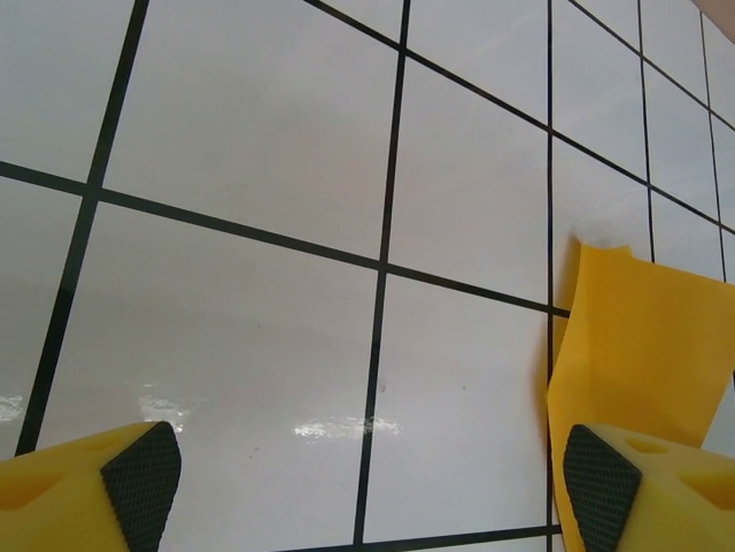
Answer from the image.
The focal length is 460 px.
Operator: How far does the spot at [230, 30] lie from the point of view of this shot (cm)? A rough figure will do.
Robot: 16 centimetres
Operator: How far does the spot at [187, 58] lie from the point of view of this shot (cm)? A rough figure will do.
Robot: 15 centimetres
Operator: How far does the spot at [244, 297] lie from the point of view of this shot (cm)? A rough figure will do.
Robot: 15 centimetres
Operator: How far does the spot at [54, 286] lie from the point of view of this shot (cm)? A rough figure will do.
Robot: 12 centimetres
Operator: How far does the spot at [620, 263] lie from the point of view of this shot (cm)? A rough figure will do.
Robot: 24 centimetres
